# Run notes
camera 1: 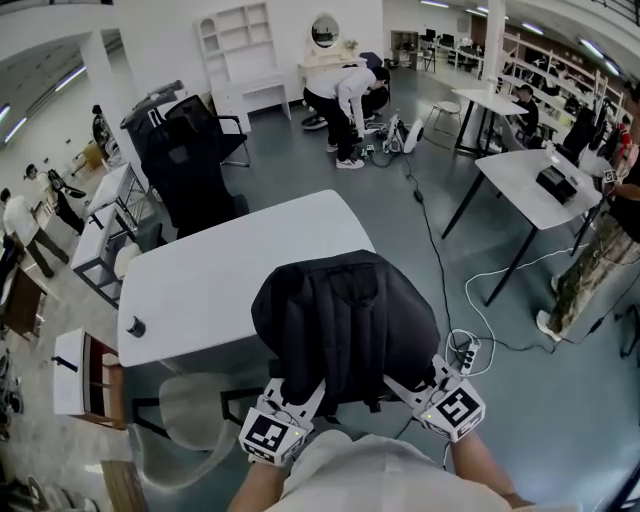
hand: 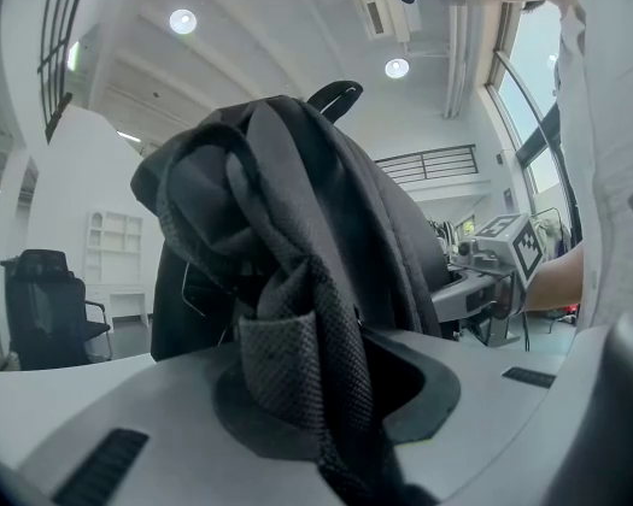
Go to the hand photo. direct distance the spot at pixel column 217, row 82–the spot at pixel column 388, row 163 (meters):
5.0
